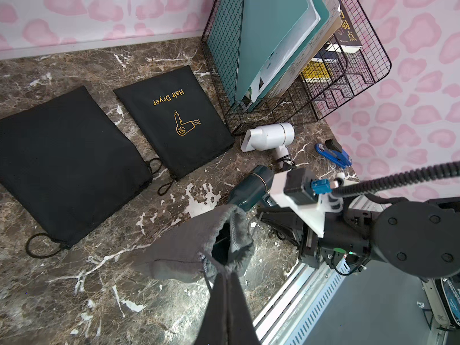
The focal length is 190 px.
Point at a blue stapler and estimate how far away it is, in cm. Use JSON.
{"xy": [331, 150], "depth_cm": 68.3}
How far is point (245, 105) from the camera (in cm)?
57.9
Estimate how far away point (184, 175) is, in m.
0.457
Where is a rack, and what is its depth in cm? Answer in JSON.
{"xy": [329, 98], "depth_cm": 71.1}
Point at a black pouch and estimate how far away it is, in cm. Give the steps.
Position in the image: (55, 151)
Edge pixels: (26, 110), (98, 224)
Size in the image = √((98 - 26)² + (224 - 110)²) = 135 px
True size ≈ 24.1 cm
Depth = focal length × true size / size in the image = 190 × 24.1 / 135 = 33.9 cm
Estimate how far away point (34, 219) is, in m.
0.326
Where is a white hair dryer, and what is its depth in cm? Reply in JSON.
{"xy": [268, 137], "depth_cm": 53.2}
